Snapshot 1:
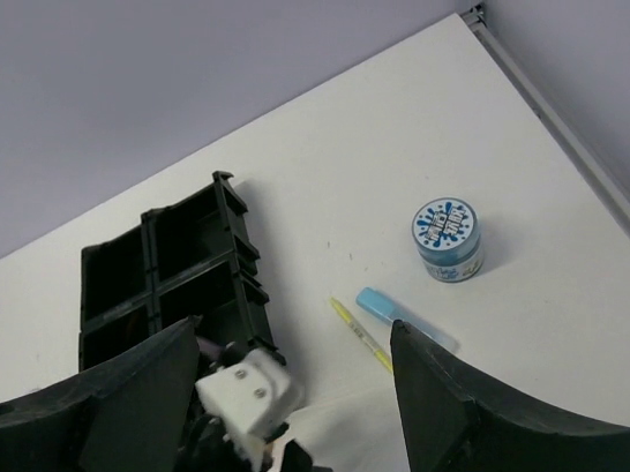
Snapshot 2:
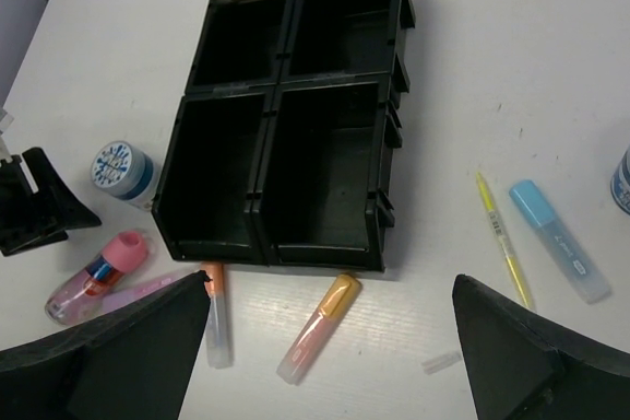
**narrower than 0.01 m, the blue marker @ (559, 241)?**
no

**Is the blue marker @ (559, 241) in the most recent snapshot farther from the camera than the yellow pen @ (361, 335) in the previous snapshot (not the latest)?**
no

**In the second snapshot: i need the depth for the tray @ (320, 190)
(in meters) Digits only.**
0.469

